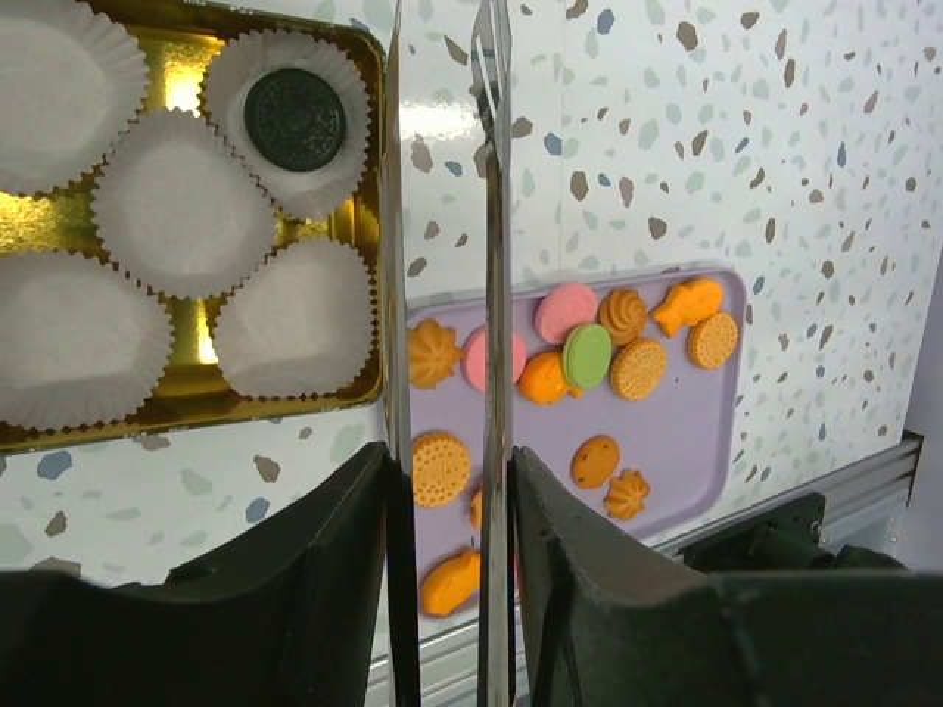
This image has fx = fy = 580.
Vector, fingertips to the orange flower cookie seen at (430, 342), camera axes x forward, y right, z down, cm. (18.8, -2.1, -3.4)
